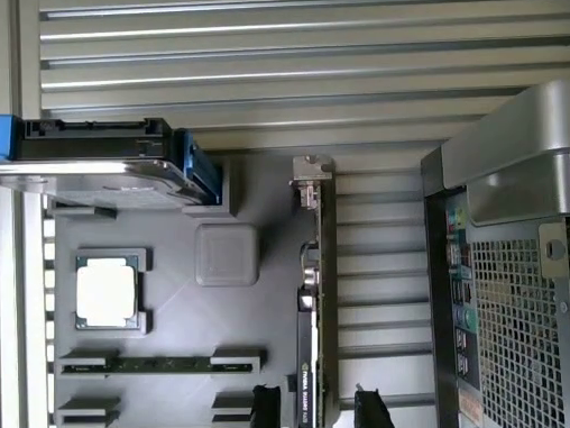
| the surface at (287,147) depth estimate | 35.6 cm |
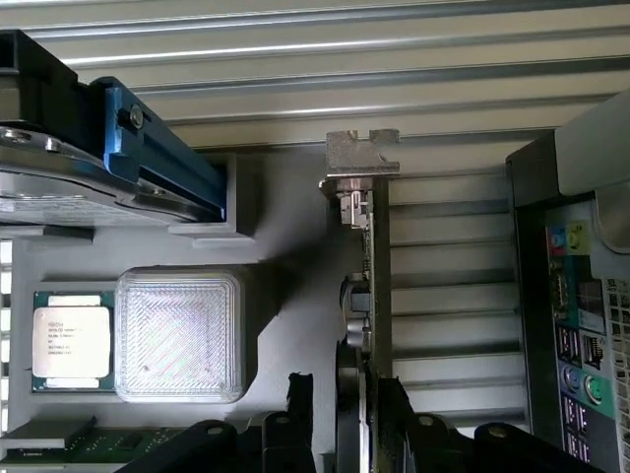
| the surface at (88,331) depth estimate | 20.7 cm |
